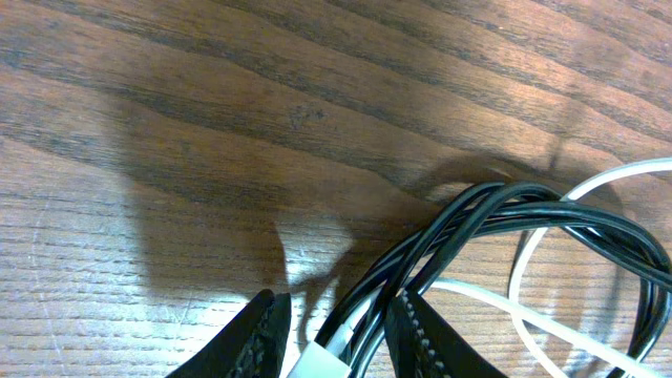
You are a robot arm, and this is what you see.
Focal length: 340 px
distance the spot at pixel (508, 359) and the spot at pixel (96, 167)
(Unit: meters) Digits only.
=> 0.156
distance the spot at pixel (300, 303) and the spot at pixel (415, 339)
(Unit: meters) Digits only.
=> 0.047
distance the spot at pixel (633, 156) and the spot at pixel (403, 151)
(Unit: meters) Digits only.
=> 0.092
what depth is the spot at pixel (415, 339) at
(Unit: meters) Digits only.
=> 0.068
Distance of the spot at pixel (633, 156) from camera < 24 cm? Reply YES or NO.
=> YES
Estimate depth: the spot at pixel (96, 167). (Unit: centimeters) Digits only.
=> 8.2
